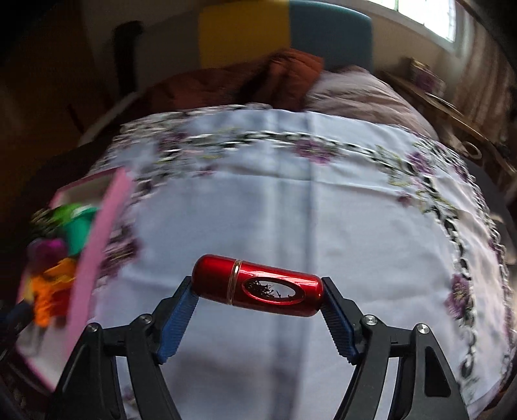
**Question:** how wide the red metallic capsule @ (x=241, y=283) is?
**Answer:** approx. 2.4 cm

